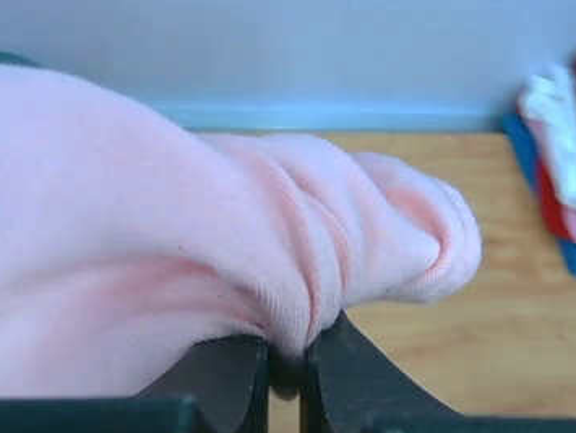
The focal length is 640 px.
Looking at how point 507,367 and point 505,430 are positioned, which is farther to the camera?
point 507,367

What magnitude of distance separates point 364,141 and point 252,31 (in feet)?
0.68

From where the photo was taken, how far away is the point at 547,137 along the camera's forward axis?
72.8 centimetres

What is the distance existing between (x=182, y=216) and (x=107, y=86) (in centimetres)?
58.3

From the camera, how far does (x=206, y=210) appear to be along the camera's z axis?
115mm

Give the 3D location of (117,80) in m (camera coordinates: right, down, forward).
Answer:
(-0.176, -0.141, 0.651)

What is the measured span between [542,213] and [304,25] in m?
0.37

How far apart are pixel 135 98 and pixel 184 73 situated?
0.07m

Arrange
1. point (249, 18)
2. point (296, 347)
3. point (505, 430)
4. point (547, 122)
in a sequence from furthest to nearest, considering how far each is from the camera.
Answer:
1. point (547, 122)
2. point (249, 18)
3. point (296, 347)
4. point (505, 430)

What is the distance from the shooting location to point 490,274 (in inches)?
27.92

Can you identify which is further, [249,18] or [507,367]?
[507,367]

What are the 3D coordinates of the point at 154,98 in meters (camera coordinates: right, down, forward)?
(-0.145, -0.129, 0.687)

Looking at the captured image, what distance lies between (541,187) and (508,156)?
6.1cm

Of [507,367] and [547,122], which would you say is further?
[547,122]

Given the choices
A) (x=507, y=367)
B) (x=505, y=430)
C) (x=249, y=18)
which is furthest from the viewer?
(x=507, y=367)

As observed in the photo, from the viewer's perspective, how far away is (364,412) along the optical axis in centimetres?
7.0

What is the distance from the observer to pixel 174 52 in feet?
2.04

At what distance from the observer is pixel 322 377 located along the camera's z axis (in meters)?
0.08

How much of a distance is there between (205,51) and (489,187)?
0.37m

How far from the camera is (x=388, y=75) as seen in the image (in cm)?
70.5

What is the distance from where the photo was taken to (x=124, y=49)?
23.93 inches

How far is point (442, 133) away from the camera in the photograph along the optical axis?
776 mm

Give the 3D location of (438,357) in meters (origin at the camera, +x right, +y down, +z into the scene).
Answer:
(0.155, 0.145, 0.655)
